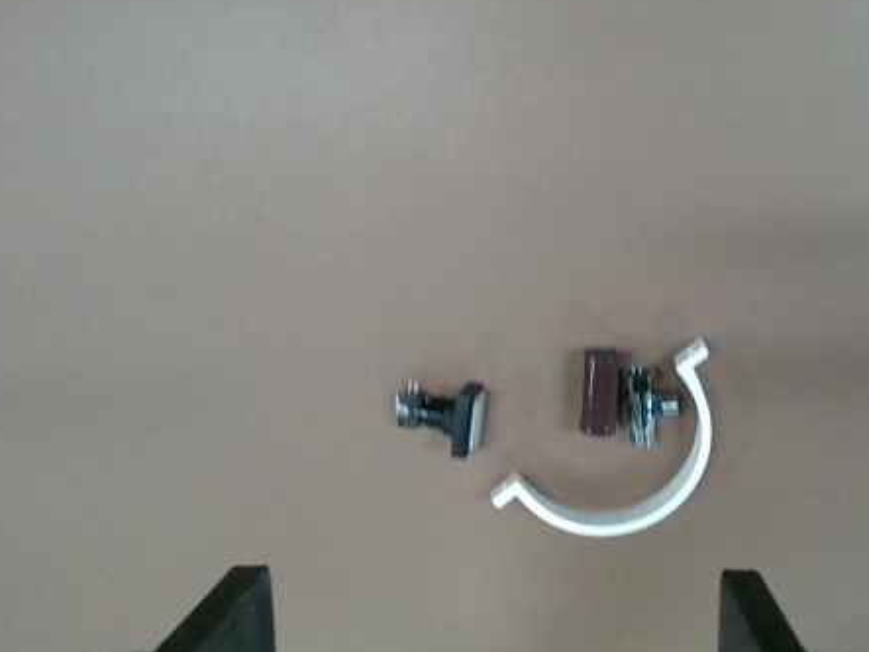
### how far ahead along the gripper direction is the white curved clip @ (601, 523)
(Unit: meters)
0.411

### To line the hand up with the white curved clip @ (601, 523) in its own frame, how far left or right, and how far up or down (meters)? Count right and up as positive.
(+0.054, -0.127)

